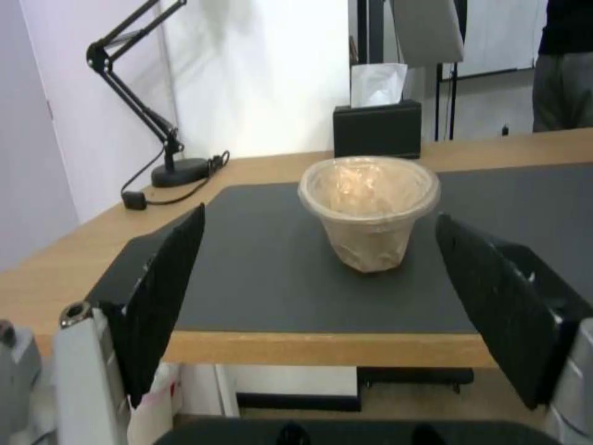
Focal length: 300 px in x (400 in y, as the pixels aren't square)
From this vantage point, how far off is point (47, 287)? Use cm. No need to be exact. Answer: 39 cm from the camera.
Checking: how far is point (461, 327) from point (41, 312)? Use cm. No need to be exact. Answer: Roughly 44 cm.
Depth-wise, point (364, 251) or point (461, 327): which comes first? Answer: The closer one is point (461, 327).
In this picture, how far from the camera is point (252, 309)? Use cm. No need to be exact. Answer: Somewhere near 30 cm.
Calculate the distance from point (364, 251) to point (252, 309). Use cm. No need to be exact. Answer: It comes to 12 cm.
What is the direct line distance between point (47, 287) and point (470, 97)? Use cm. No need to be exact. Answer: Around 302 cm, point to point.
